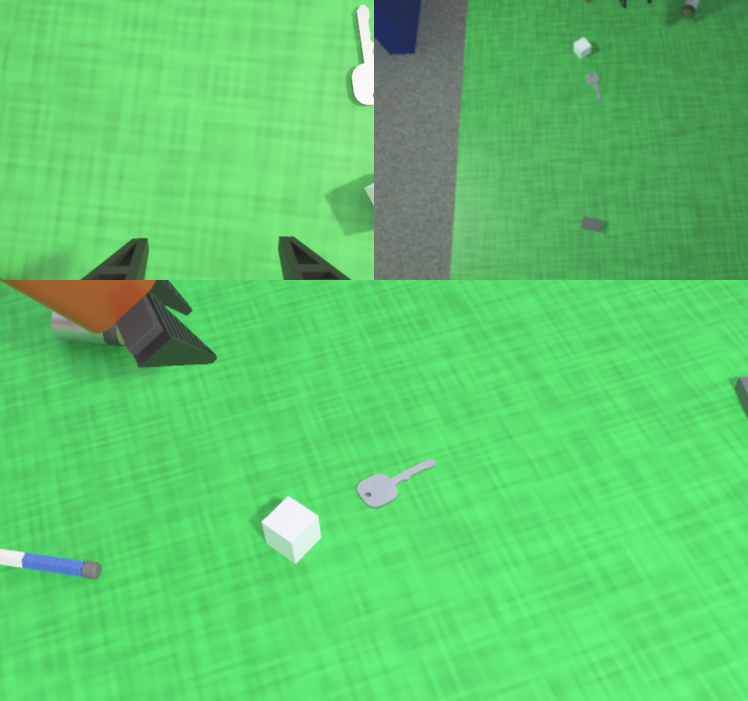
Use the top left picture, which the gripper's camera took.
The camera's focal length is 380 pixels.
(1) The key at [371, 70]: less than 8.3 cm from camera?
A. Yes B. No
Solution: B
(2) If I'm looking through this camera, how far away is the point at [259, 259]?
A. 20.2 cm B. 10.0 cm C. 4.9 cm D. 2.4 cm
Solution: A
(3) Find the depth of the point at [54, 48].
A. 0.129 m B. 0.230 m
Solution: B
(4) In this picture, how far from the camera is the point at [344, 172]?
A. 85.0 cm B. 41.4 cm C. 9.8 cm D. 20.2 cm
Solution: D
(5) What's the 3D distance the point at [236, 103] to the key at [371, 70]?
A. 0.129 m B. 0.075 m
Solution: B
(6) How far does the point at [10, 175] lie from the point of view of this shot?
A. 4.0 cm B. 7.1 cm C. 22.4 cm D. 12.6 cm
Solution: C
